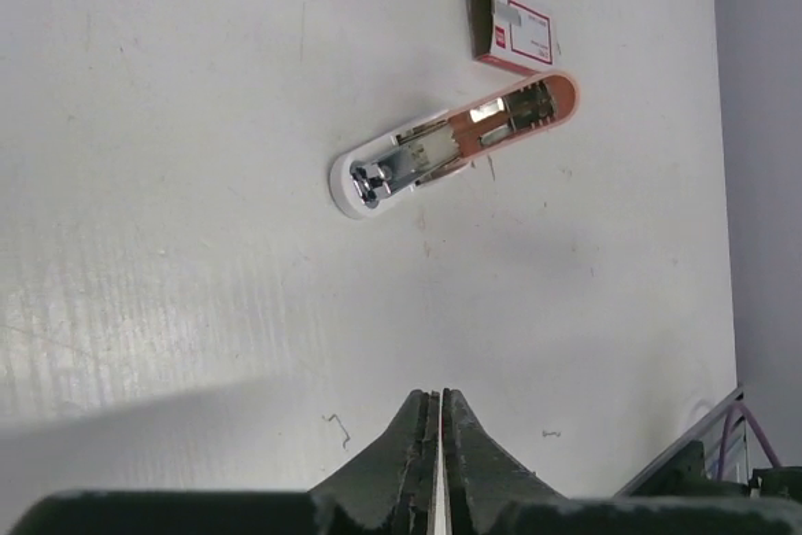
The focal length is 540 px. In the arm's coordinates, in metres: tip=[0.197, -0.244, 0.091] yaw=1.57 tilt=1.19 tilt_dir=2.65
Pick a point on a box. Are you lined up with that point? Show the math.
Box: at (513, 30)
Where the gripper would land if lowered vertically: (287, 393)
Error right in the picture: about 0.121 m
Error up in the picture: about 0.195 m
Picture right, in the arm's axes = (cos(yaw), sin(yaw)) = (cos(1.57), sin(1.57)) = (0.001, 1.000)
Picture up, in the arm's axes = (-sin(yaw), cos(yaw)) = (-1.000, 0.001)
Move = error right * picture right + error up * picture up = 0.121 * (0.001, 1.000) + 0.195 * (-1.000, 0.001) = (-0.195, 0.121) m
Goal = tip + move = (0.197, -0.244) + (-0.195, 0.121) = (0.002, -0.123) m
Distance to move = sqrt((-0.195)^2 + 0.121^2) = 0.229 m
Lined up (within 0.02 m)? 0.229 >= 0.02, so no
